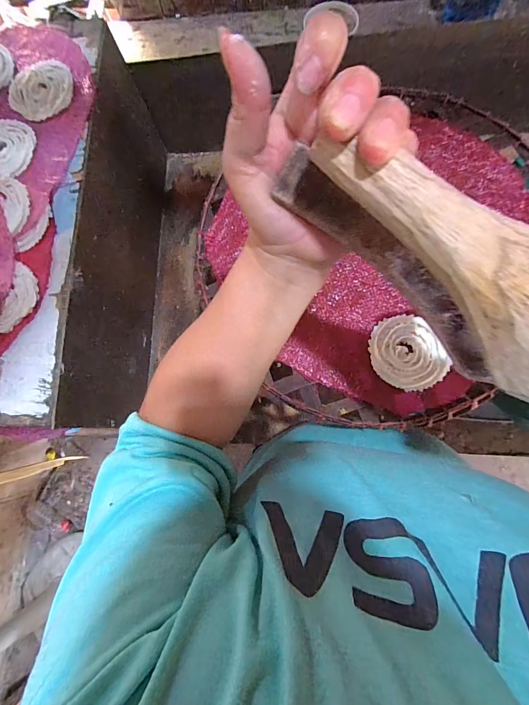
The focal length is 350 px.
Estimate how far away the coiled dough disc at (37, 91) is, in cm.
43.7
